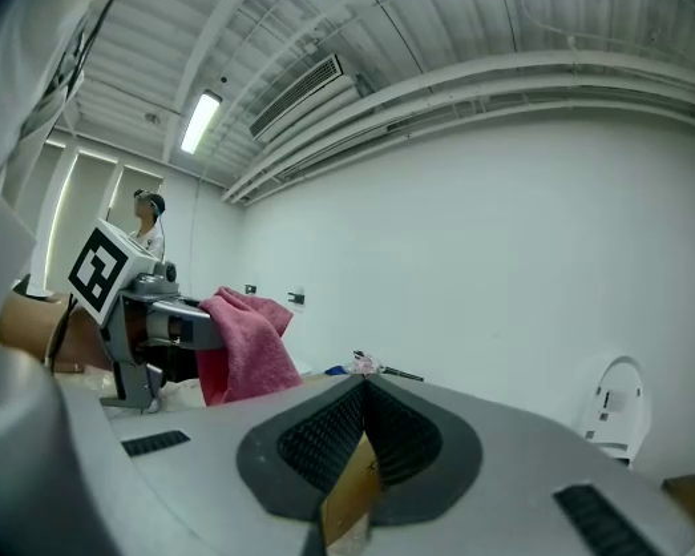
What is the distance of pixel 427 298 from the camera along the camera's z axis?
1.225m

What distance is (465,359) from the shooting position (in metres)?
1.007

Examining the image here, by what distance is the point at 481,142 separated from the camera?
3.570ft

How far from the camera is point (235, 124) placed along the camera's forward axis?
1.865m

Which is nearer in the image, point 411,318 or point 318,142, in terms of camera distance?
point 411,318

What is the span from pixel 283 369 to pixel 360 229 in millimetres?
1580

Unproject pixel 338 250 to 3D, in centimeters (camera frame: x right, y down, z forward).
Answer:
(-8.5, -24.7, 180.0)

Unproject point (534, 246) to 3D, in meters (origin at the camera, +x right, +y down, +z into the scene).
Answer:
(1.040, -0.176, 0.845)

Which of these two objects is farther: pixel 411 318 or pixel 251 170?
pixel 251 170

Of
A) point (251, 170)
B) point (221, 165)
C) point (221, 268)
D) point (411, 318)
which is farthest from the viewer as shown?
point (221, 268)

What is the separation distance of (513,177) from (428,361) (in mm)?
1298

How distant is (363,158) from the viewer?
1.793m

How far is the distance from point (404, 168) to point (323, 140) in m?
0.806

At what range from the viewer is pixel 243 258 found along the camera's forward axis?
3208 mm

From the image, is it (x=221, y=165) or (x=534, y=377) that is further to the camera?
(x=221, y=165)

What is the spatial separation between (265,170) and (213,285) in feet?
6.937

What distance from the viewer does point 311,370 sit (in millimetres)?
1753

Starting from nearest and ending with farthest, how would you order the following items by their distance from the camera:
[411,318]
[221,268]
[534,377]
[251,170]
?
[534,377], [411,318], [251,170], [221,268]

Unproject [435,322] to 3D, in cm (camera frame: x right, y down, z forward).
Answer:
(54.7, 28.1, 116.8)

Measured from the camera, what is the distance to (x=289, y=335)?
2094 millimetres

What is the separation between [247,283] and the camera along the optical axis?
2.956m

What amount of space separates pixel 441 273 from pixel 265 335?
4.002 feet

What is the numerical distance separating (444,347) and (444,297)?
0.313 m
